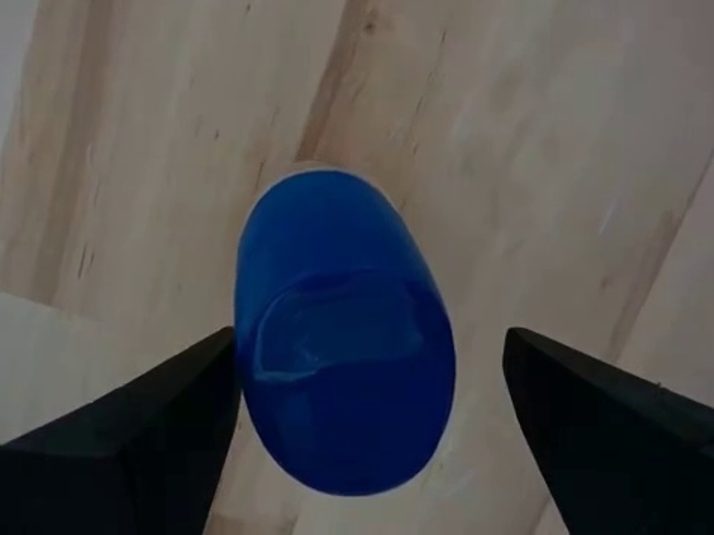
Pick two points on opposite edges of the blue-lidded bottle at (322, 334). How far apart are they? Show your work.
Actual size ≈ 3.8 cm
Opposite edges: (237, 353), (444, 309)
Apparent size = √((444 − 237)² + (353 − 309)²) = 212 px
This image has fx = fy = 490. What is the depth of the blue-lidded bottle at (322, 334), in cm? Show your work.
Distance from the camera = focal length × actual size / apparent size = 490 × 3.8 / 212 = 8.8 cm
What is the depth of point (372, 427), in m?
0.087
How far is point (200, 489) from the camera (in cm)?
8.1
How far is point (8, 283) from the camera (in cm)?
17.0
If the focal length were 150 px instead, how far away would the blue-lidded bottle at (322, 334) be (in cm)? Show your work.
Distance from the camera = focal length × actual size / apparent size = 150 × 3.8 / 212 = 2.7 cm
